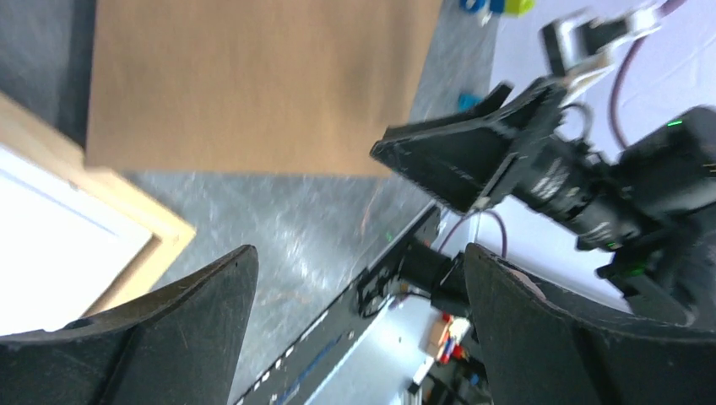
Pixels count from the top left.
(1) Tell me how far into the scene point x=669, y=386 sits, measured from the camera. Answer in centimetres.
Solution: Point x=669, y=386 has a depth from the camera of 5.2 cm.
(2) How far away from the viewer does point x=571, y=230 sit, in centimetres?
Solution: The camera is separated from point x=571, y=230 by 28.8 cm.
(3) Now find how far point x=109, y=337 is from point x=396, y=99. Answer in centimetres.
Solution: Between point x=396, y=99 and point x=109, y=337, the distance is 35.6 cm.
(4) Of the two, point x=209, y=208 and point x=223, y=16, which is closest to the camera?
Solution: Comparing how far point x=209, y=208 and point x=223, y=16 are from the camera, the nearer is point x=223, y=16.
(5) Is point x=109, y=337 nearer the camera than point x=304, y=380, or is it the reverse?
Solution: In this photo, of point x=109, y=337 and point x=304, y=380, the one closer to the camera is point x=109, y=337.
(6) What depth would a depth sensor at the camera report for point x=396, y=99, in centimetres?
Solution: From the look of it, point x=396, y=99 is 38.3 cm from the camera.
